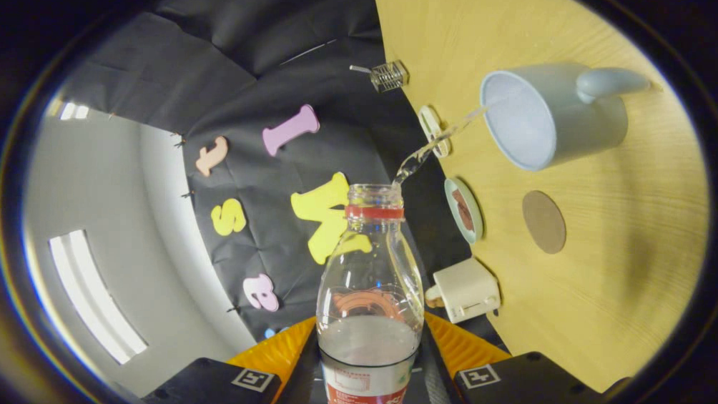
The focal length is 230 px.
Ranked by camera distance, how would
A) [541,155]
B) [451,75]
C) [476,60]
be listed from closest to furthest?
[541,155] → [476,60] → [451,75]

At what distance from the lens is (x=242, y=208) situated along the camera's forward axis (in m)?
1.091

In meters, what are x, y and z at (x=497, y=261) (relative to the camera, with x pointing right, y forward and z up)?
(0.340, 0.486, -0.160)

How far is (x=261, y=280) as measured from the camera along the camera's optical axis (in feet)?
3.606

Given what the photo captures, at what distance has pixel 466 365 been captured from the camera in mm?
64

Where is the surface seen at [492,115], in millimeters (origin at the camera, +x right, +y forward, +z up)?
(93, 137, 73)

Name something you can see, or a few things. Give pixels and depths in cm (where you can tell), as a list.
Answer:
- table (589, 257)
- bottle (371, 299): 9.3 cm
- coaster (543, 222): 24.0 cm
- cup (550, 117): 7.8 cm

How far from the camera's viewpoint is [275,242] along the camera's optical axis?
104.3cm

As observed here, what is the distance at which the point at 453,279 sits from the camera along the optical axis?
563 millimetres

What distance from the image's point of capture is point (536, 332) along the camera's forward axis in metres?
0.295

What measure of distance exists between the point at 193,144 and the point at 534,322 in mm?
1805

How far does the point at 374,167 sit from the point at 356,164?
0.072m

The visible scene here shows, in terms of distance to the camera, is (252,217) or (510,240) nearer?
(510,240)

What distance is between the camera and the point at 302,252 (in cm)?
100.3

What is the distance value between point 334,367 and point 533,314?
447 mm

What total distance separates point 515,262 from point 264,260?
107.1cm

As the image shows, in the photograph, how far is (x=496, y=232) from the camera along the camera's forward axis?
439 mm

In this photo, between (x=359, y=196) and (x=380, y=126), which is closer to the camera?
(x=359, y=196)
